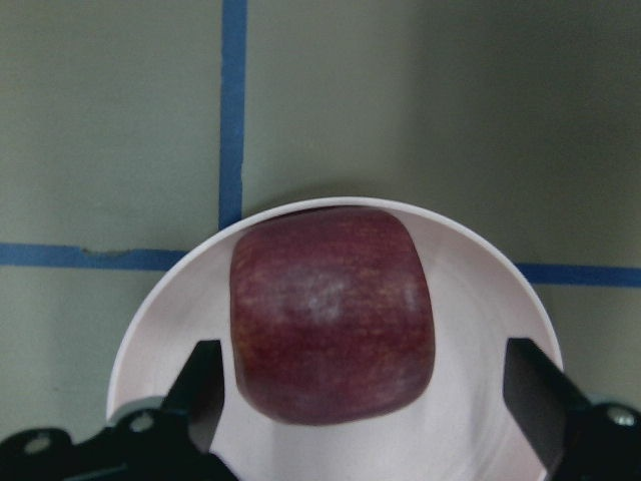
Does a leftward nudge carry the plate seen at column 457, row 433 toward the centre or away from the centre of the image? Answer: toward the centre
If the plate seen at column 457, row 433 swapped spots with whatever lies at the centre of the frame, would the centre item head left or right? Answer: right
